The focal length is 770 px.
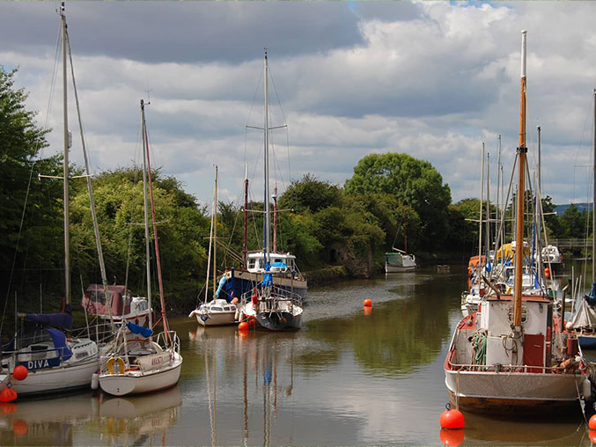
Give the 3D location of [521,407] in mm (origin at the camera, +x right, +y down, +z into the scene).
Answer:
(5316, 4385, 18187)

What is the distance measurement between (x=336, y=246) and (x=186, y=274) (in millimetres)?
30762

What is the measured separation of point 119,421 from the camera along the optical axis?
1940 centimetres

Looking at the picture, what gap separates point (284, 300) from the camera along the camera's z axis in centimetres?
3578

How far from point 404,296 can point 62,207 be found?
27.2m

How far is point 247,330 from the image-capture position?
35129 mm

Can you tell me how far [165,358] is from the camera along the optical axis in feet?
74.7

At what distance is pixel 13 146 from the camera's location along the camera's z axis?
30.6 metres

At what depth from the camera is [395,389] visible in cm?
2272

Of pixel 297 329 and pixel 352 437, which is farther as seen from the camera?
pixel 297 329

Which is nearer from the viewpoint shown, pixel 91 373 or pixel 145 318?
pixel 91 373

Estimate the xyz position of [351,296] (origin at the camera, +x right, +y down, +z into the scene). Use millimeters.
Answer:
(3740, 5115, 53518)

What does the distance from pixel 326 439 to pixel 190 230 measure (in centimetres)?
2876

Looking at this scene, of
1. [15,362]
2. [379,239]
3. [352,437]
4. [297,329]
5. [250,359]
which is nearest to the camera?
[352,437]

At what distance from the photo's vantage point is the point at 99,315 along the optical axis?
29.1 metres

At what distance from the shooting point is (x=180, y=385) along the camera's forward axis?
23.5 meters

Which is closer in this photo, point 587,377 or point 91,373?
point 587,377

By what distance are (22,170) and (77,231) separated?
5913mm

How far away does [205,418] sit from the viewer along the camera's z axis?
19689mm

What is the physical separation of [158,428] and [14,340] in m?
5.55

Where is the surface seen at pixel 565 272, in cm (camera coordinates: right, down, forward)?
(2723, 497, 7773)

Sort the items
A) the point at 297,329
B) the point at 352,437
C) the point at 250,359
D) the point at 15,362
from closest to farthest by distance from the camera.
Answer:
the point at 352,437, the point at 15,362, the point at 250,359, the point at 297,329

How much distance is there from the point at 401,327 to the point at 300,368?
1175cm
